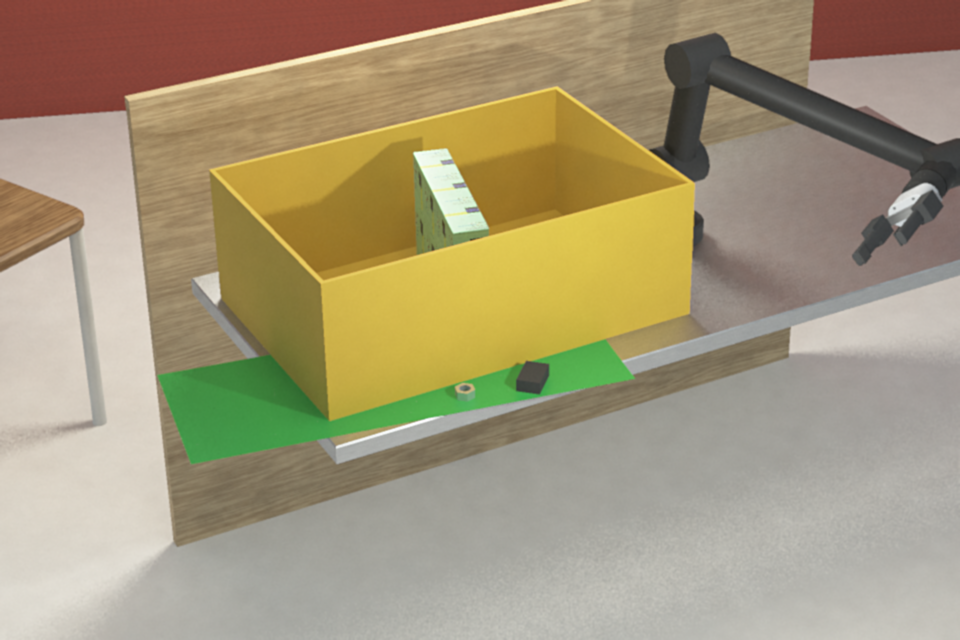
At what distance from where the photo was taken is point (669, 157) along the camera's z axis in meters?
3.28

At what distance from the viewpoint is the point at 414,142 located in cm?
327.8

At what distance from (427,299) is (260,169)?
405mm

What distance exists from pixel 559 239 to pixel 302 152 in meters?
0.45

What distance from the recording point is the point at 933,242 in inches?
132.37

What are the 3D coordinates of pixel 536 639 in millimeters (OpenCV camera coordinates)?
(95, 537, 3526)

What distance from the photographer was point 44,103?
5346 mm

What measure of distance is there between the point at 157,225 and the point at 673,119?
0.87m

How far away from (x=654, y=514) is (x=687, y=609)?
0.28m

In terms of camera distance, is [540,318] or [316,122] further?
[316,122]

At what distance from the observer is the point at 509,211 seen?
11.252 feet

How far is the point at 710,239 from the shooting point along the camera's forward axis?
3382 mm

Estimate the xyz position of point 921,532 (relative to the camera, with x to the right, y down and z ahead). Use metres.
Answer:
(0.793, 0.382, 3.770)

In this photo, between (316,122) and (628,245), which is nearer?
(628,245)

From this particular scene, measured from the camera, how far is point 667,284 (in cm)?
312.9

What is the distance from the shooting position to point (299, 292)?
9.549ft

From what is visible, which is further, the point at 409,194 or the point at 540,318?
the point at 409,194
